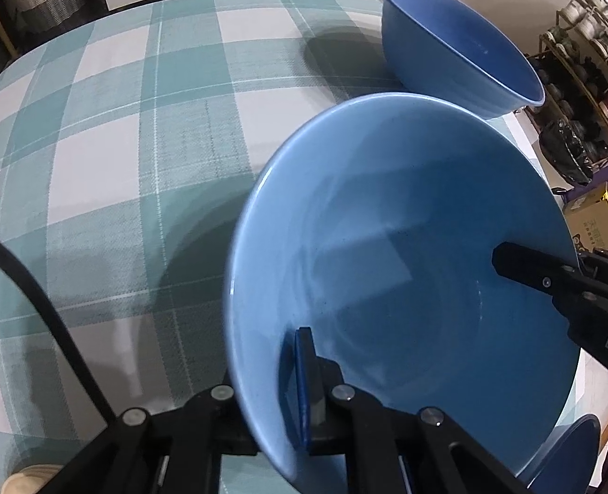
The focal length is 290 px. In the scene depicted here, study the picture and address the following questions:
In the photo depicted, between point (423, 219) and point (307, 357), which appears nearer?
point (307, 357)

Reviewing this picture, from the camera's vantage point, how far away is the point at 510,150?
0.110 m

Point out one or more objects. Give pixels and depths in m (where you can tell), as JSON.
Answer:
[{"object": "black cable", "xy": [28, 293]}, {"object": "blue bowl", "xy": [403, 241], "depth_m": 0.167}, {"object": "rack", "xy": [605, 58]}, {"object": "checked tablecloth", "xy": [122, 138], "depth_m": 0.166}, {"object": "box", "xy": [600, 227]}]

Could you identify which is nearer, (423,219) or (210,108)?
(423,219)

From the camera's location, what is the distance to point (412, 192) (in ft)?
0.497

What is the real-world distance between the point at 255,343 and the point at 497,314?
0.500 ft

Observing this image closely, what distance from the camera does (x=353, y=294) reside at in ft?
0.511

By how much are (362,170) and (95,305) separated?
6.53 inches

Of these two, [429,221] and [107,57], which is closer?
[429,221]

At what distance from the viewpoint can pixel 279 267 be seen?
4.35 inches

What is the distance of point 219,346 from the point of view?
0.144 metres

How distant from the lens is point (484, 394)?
0.128 m

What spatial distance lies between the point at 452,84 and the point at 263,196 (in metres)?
0.175

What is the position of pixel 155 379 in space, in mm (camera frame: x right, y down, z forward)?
(-82, 73, 131)

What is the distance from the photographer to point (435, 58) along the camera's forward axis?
149 mm

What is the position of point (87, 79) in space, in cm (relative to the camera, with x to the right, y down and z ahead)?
(-19.5, -16.1, 17.6)

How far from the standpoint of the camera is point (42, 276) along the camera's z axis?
0.130 metres

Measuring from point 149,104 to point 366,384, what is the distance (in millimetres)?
244
